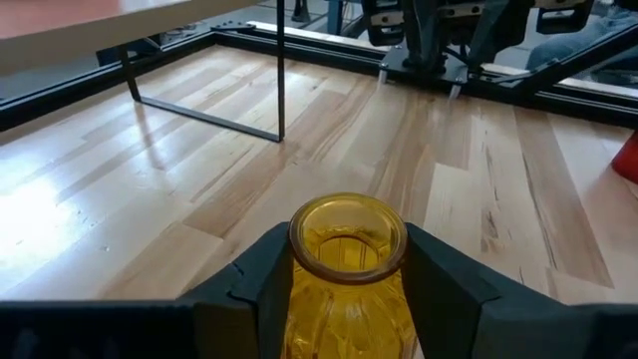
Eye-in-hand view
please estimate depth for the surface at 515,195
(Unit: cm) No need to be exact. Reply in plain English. The estimated depth of the surface at 515,195 from the camera is 30 centimeters.
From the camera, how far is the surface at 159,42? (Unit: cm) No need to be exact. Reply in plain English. The surface at 159,42 sits 51 centimeters from the camera.
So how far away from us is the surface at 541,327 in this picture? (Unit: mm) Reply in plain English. The surface at 541,327 has a depth from the camera of 47 millimeters.
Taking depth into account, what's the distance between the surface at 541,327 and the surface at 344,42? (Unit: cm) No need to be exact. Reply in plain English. Between the surface at 541,327 and the surface at 344,42, the distance is 60 centimeters.
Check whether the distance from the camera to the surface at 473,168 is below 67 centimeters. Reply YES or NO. YES
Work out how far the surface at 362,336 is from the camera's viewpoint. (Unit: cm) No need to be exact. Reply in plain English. The surface at 362,336 sits 10 centimeters from the camera.
